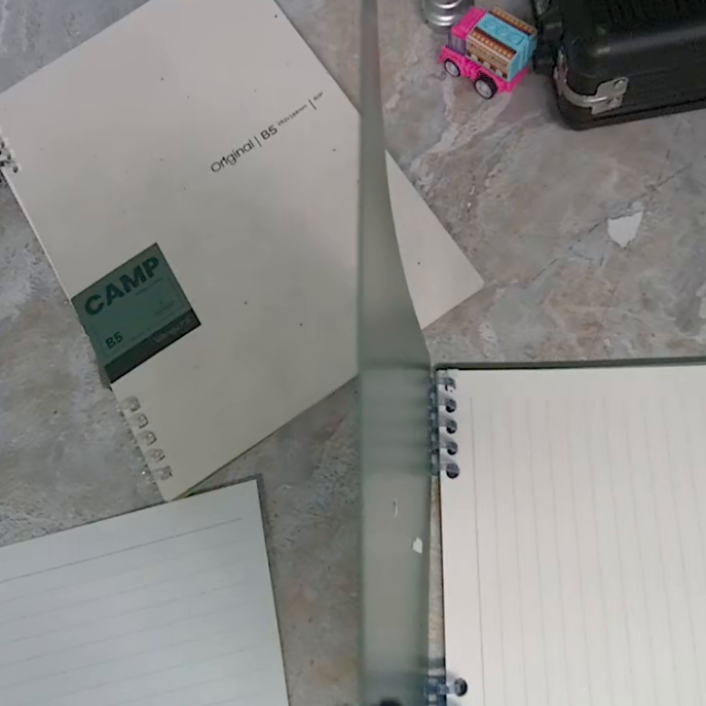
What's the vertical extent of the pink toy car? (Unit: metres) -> 0.035 m
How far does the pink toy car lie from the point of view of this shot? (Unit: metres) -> 0.363 m
